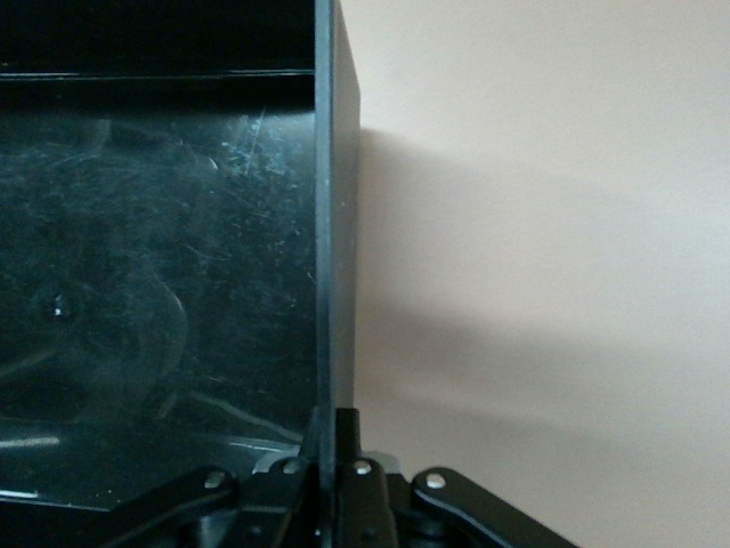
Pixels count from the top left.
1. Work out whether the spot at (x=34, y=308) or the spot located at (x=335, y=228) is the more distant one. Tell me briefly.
The spot at (x=34, y=308), I'd say.
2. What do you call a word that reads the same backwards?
A palindrome
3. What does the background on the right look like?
A plain, pale beige surface
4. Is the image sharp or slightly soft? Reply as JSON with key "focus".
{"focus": "slightly soft"}
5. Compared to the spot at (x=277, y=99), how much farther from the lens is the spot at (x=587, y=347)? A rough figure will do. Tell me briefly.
Looks like 0.06 m.
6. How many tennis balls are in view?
There are no tennis balls in view.
